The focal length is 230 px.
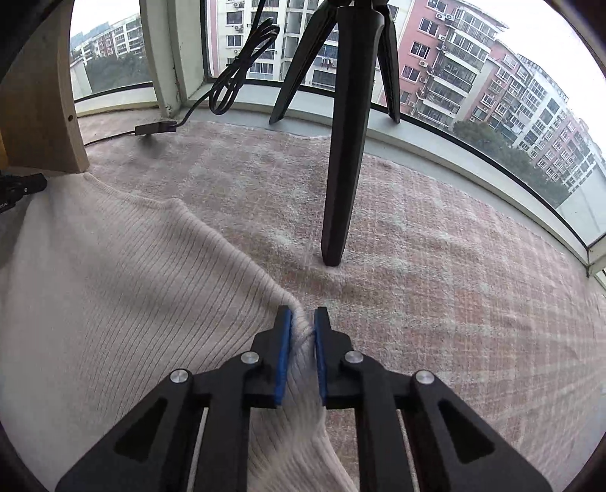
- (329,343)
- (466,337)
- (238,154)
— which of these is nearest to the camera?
(329,343)

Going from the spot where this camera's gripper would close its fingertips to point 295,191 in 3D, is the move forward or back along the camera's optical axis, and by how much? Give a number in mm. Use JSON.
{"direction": "forward", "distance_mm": 47}

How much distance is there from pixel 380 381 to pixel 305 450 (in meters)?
0.077

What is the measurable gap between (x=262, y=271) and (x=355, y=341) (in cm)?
7.0

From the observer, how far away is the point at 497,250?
179 mm

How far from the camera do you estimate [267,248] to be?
152 mm

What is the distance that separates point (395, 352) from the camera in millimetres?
129

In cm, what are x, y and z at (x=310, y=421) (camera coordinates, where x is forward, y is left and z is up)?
(10.2, -0.3, -9.1)

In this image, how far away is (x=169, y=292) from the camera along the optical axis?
0.123m

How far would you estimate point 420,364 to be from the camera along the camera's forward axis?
0.415 feet

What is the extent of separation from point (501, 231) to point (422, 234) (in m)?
0.129

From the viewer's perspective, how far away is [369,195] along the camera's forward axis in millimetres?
183

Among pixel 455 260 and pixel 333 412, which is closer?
pixel 333 412

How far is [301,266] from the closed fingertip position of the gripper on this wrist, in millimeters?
34

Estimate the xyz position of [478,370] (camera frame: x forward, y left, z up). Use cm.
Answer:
(12.5, -13.4, -9.0)

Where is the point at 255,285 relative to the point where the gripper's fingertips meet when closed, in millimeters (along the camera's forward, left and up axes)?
(5, 29, 17)

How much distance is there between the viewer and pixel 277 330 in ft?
0.323

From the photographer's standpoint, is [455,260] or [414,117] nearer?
[455,260]

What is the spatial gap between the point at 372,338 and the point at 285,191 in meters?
0.122

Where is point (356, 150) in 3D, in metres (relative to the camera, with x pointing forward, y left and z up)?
(0.099, -0.024, 0.048)

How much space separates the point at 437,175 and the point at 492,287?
0.129m

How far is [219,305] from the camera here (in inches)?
4.98

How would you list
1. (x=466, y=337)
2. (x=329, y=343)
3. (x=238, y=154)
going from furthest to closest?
(x=238, y=154) > (x=466, y=337) > (x=329, y=343)

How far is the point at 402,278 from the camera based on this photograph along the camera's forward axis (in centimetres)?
15.2

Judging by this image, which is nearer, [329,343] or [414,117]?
[329,343]

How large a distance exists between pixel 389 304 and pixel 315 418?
8.4 centimetres

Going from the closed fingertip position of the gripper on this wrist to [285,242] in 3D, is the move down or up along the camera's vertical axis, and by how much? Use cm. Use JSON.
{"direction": "up", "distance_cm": 4.3}
